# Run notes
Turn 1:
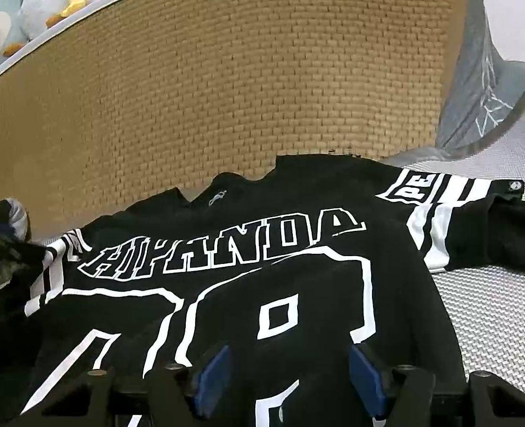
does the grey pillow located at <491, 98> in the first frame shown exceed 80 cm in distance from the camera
No
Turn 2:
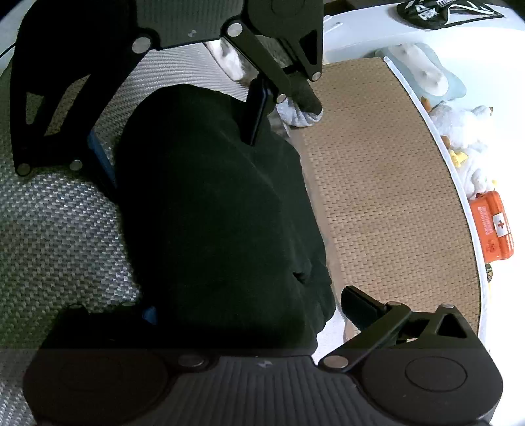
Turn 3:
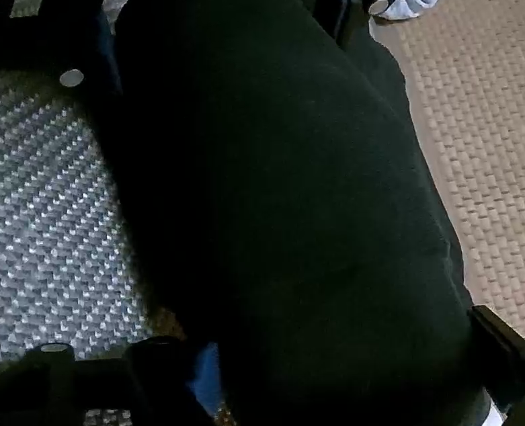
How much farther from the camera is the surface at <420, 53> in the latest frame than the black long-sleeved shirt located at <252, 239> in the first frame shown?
21.4 cm
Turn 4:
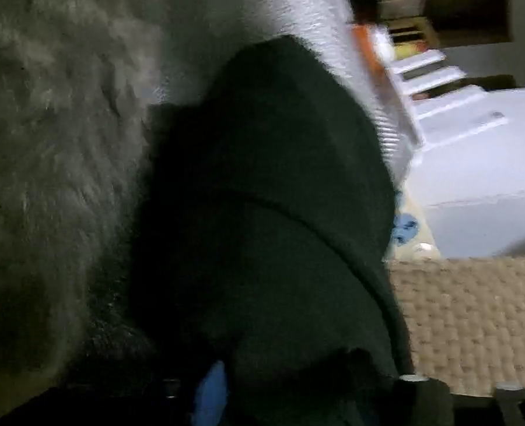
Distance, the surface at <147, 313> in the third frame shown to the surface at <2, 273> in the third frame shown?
Approx. 4.5 cm
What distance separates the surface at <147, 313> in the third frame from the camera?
Approx. 13.3 cm
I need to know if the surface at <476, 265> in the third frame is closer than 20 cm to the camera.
No
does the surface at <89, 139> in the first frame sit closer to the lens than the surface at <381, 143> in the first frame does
No
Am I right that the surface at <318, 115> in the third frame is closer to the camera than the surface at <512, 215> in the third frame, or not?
Yes
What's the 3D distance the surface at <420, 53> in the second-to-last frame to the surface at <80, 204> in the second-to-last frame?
Approx. 51.0 cm
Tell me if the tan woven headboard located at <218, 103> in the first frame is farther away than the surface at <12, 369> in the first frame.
Yes
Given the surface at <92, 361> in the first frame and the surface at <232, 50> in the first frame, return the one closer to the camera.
The surface at <92, 361> in the first frame
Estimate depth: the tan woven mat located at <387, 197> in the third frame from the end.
Approx. 54.3 cm
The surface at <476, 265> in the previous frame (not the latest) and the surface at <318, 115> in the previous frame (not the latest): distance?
Approx. 44.5 cm
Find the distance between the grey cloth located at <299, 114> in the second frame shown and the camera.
Approx. 59.0 cm
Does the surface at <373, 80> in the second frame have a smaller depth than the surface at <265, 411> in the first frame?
No
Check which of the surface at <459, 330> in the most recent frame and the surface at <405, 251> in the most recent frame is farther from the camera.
The surface at <405, 251> in the most recent frame
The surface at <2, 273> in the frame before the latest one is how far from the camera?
Approx. 9.8 cm
